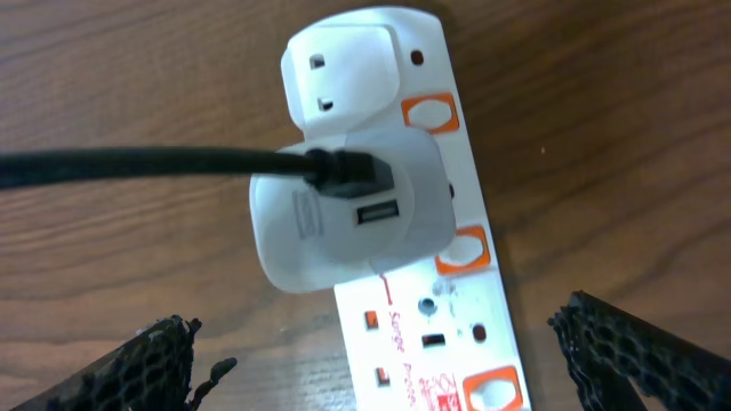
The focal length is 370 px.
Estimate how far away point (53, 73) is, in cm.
22.0
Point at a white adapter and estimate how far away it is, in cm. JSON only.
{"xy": [331, 240], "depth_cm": 11.7}
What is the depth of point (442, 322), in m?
0.142
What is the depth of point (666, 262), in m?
0.150
